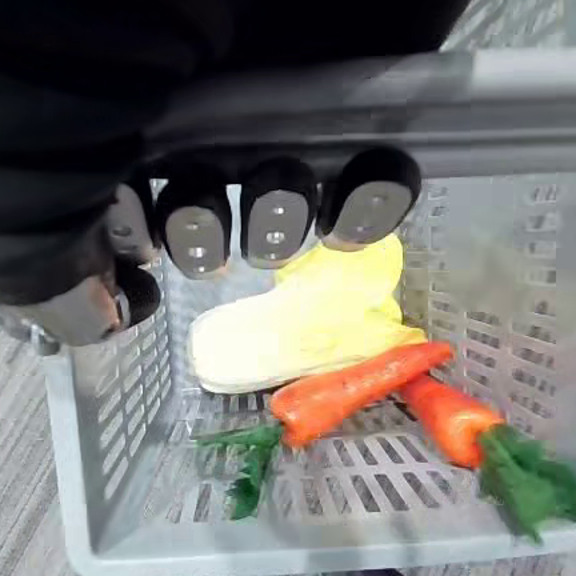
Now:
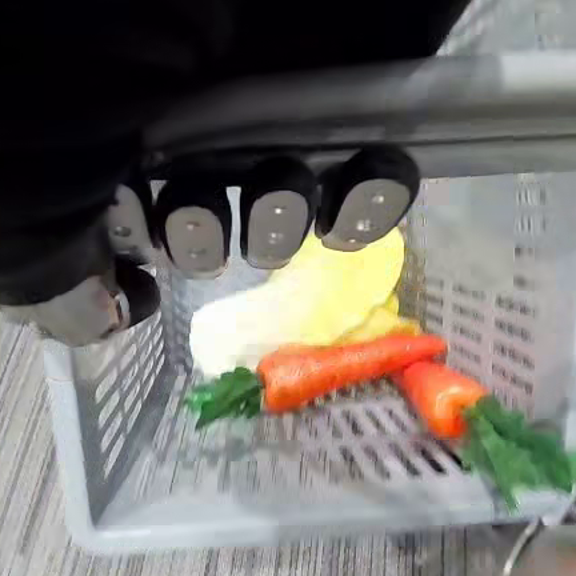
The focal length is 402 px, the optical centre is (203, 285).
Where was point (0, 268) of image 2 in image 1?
on the gripper
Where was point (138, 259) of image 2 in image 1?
on the gripper
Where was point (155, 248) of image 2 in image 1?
on the gripper
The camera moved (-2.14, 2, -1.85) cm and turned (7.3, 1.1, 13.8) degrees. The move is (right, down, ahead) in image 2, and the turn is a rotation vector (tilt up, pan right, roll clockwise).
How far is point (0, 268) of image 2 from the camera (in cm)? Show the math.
Match in image 1: it moves with the camera, so can't triangulate
Depth ≈ 6.9 cm
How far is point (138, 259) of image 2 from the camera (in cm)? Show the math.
Match in image 1: it moves with the camera, so can't triangulate
Depth ≈ 10.0 cm
